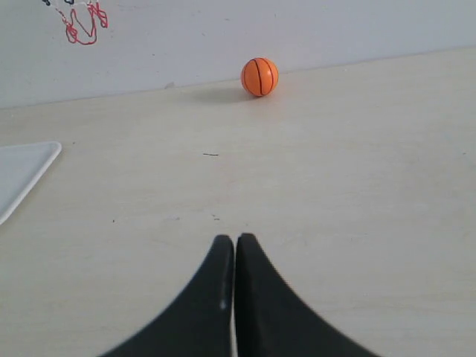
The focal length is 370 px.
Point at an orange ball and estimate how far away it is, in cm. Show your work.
Location: (260, 74)
Opposite edges: (259, 58), (259, 96)
Size in the image = 96 - 58 = 38 px
Physical size: about 5.8 cm
Distance = focal length * physical size / size in the image = 370 * 5.8 / 38 = 56.5 cm
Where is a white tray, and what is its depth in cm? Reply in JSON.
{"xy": [24, 163], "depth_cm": 53.3}
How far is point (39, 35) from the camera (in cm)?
65.4
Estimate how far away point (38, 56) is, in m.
0.683
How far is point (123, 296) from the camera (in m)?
0.315
